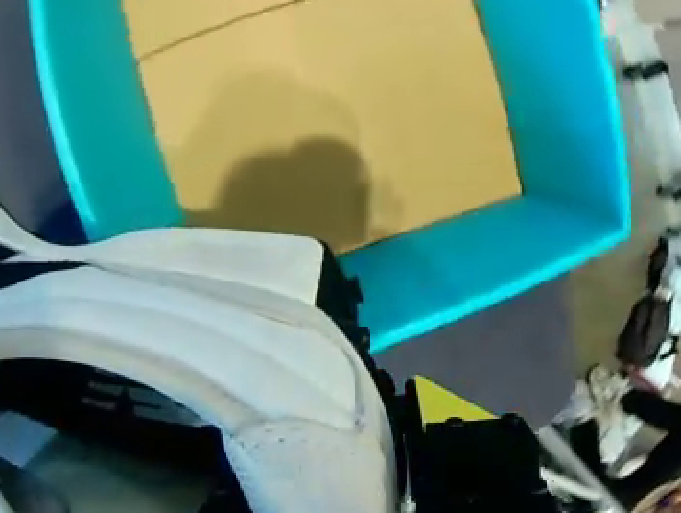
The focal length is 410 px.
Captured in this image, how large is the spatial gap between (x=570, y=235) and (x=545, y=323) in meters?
0.202

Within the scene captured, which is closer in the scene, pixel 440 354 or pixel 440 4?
pixel 440 4

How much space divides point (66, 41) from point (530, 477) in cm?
26.7

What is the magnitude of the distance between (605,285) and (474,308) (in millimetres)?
1469

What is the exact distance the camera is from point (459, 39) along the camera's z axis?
289 mm

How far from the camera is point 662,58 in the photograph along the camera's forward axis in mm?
920

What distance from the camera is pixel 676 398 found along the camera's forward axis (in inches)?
53.64

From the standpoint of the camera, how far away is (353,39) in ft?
0.930

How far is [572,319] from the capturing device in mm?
403

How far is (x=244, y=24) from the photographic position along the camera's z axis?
27.1cm

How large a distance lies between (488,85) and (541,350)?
294 mm

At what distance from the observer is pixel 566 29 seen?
19.1 cm

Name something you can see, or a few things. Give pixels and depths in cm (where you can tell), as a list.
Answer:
- white shoe (127,337)
- shoebox (71,125): 16.6 cm

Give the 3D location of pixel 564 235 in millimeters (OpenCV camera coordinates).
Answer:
(147, -12, 237)

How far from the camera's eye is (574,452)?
3.946 feet

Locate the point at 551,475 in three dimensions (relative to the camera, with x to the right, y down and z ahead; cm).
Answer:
(63.0, 69.6, 99.8)

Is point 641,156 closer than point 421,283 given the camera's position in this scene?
No

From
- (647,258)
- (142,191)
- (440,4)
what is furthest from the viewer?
(647,258)
